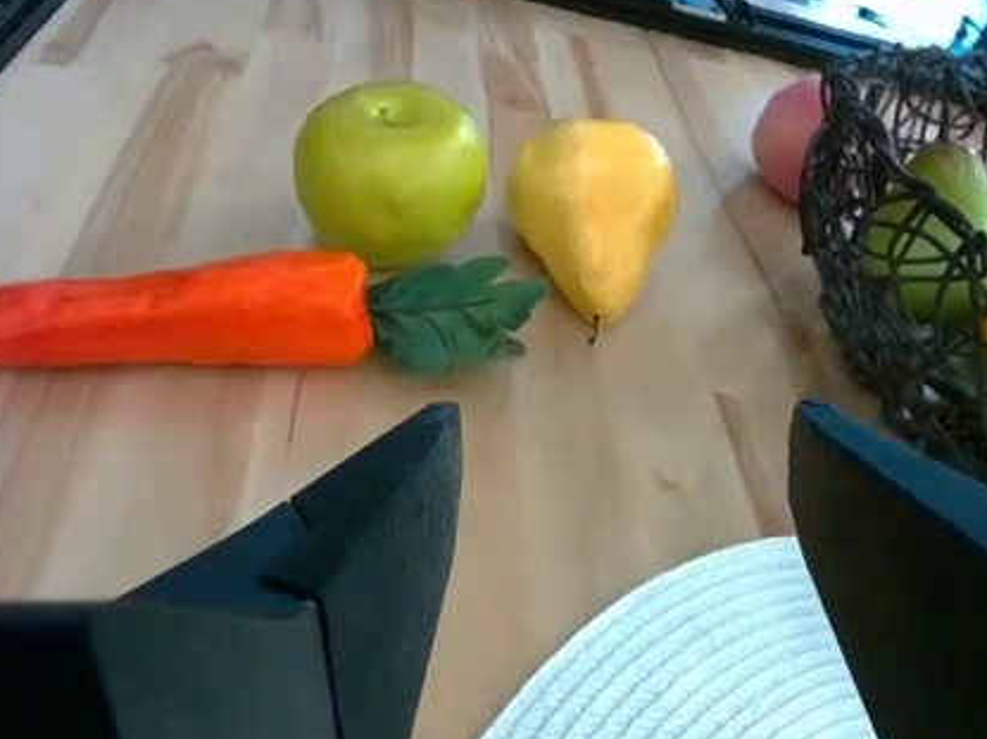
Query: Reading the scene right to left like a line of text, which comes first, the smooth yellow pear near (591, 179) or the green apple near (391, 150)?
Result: the smooth yellow pear
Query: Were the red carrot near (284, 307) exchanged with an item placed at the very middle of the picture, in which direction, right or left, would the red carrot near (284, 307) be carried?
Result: right
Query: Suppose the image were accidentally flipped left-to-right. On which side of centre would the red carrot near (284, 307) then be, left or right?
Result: right
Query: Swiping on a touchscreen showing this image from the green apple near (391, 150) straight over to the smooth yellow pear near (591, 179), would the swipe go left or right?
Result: right
